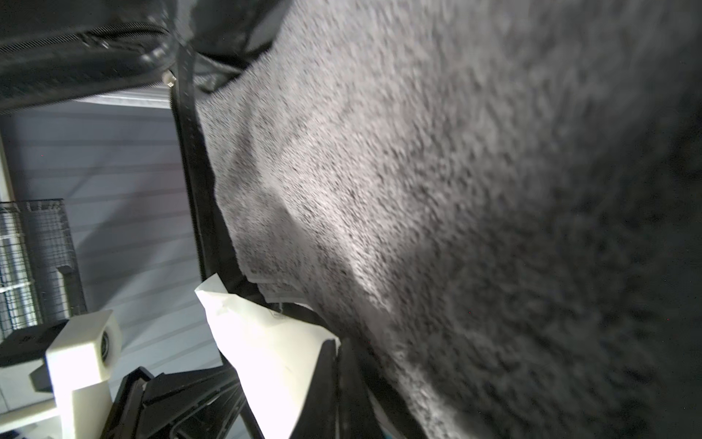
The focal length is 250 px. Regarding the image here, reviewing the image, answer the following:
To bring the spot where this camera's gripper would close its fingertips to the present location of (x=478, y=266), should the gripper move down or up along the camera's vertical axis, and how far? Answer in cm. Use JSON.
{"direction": "up", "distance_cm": 3.8}

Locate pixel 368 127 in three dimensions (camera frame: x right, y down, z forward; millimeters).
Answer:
(11, -31, 95)

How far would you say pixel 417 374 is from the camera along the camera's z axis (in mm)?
91

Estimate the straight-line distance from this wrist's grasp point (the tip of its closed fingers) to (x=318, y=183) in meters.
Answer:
0.09

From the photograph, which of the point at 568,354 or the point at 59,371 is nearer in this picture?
the point at 568,354

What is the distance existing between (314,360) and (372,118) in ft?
0.35

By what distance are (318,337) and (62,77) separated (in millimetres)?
295

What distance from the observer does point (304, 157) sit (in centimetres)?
15.5

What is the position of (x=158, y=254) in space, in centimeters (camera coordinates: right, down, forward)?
(-44.7, 9.5, 61.3)

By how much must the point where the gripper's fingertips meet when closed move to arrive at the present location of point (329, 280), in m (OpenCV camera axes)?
(-0.005, -0.012, 0.060)

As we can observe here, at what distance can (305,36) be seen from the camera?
126mm

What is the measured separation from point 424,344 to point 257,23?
234 mm

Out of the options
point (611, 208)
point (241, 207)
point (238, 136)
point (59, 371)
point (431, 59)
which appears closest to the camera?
point (611, 208)

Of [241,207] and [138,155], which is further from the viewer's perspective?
[138,155]

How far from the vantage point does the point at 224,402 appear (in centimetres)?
19.5

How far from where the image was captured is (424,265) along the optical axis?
0.262 feet

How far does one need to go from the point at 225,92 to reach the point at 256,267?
0.527 ft

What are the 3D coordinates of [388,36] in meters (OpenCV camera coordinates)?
(0.015, -0.051, 0.076)

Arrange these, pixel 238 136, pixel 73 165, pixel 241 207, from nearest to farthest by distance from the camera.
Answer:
pixel 238 136 → pixel 241 207 → pixel 73 165

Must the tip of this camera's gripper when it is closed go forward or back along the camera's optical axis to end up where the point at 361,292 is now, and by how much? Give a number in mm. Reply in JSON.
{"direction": "forward", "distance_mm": 31}

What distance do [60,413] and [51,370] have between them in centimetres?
2.6

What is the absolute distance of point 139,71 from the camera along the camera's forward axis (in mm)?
242

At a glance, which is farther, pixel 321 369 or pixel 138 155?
pixel 138 155

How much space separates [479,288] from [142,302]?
756 millimetres

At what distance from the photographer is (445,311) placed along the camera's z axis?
7.4 cm

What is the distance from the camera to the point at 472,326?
2.62 inches

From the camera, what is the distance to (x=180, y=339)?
640 mm
